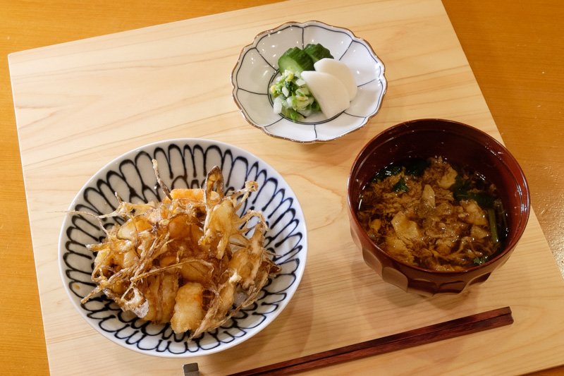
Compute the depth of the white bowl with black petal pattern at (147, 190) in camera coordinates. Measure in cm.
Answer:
54.7 centimeters.
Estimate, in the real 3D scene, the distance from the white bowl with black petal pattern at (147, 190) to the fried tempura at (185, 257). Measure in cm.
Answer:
7.3 centimeters.
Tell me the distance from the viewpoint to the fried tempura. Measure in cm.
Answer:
49.5 centimeters.
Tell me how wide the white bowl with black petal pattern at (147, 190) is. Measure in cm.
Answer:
16.1 centimeters.
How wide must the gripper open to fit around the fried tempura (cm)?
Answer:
10.9 centimeters.
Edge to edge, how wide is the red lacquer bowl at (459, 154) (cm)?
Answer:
11.7 centimeters.
